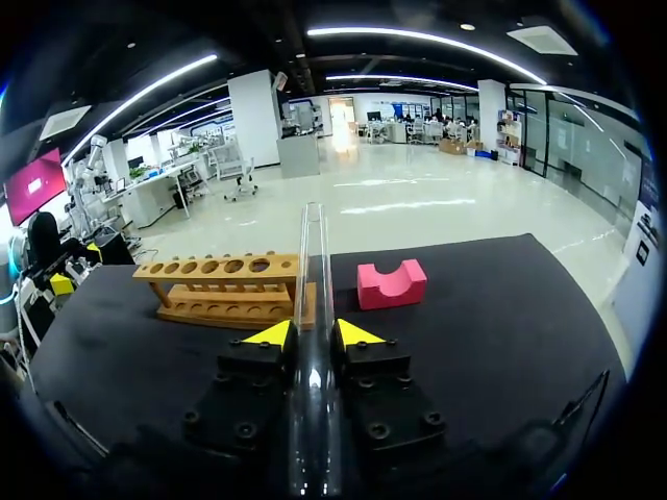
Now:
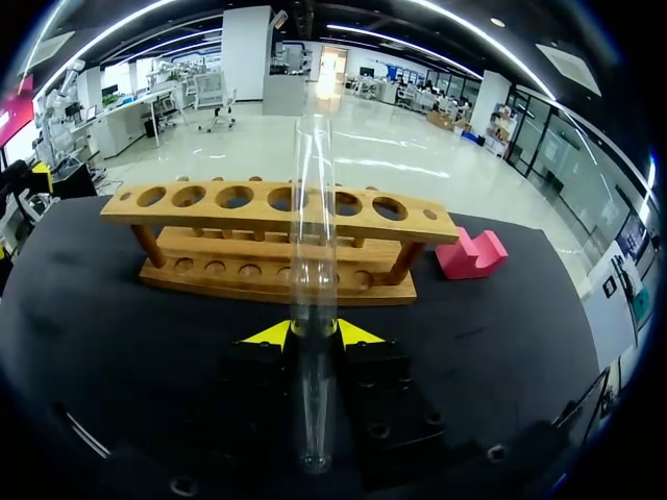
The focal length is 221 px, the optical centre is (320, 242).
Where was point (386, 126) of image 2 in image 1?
[401, 167]
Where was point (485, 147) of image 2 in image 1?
[500, 160]
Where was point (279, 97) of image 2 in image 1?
[295, 159]
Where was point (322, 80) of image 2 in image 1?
[336, 133]
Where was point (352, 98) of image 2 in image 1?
[367, 146]
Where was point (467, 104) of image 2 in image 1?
[473, 122]
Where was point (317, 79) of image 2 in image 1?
[331, 133]
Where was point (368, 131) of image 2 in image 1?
[384, 177]
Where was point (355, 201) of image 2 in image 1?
[243, 264]
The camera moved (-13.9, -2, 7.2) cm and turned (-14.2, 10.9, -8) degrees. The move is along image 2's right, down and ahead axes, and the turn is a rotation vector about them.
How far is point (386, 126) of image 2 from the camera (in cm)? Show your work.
In image 1: (401, 167)
Lens distortion: too large to triangulate
Depth by eye ≈ 350.8 cm
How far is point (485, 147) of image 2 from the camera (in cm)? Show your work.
In image 1: (500, 160)
Lens distortion: too large to triangulate
Depth by eye ≈ 453.2 cm
